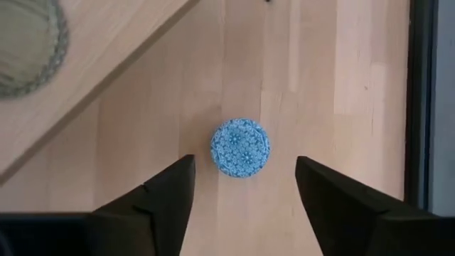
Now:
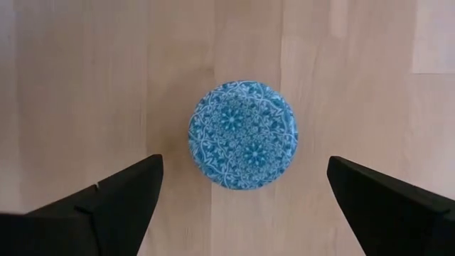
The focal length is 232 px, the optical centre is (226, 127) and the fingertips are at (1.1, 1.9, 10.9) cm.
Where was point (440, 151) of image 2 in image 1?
[351, 157]
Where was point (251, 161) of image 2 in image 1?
[245, 161]
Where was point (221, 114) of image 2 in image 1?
[229, 136]
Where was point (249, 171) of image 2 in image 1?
[244, 167]
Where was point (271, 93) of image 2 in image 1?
[256, 125]
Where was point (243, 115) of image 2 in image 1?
[241, 136]
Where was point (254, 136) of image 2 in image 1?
[246, 148]
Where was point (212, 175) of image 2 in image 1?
[224, 169]
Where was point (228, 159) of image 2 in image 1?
[232, 160]
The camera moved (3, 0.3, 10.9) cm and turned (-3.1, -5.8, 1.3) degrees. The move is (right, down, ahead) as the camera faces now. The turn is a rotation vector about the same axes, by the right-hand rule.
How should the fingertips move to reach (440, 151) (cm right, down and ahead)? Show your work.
In image 1: (351, 157)
Lens distortion: small
Without the rotation = (351, 157) rotated by (3.1, 5.8, -1.3) degrees = (383, 143)
Shift in x = 383 - 440 = -57 px
Pixels from centre = 383 - 226 = 157 px
Depth = (focal length × move right - pixels from centre × move ahead) / shift = (232 × 3 - 157 × 10.9) / (-57) = (696 - 1711.3) / (-57) = -1015.3 / (-57) = 17.8 cm
Right of the camera ≈ 16.7 cm
Down from the camera ≈ 1.8 cm
Offset = (right, down, depth) - fingertips = (16.7, 1.8, 17.8) - (1.1, 1.9, 10.9) = (15.6, -0.1, 6.9) cm
Between the fingers? no
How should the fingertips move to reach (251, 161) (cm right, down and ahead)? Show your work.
In image 1: (245, 161)
Lens distortion: small, but the point shifts too little to triangulate reliably
Estimated depth ≈ 12.8 cm
Right of the camera = (x - centre x) × depth / focal length = (251 - 226) × 12.8 / 232 = 1.4 cm
Down from the camera = (y - centre y) × depth / focal length = (161 - 127) × 12.8 / 232 = 1.9 cm
Offset = (right, down, depth) - fingertips = (1.4, 1.9, 12.8) - (1.1, 1.9, 10.9) = (0.3, 0.0, 1.9) cm
Between the fingers? no
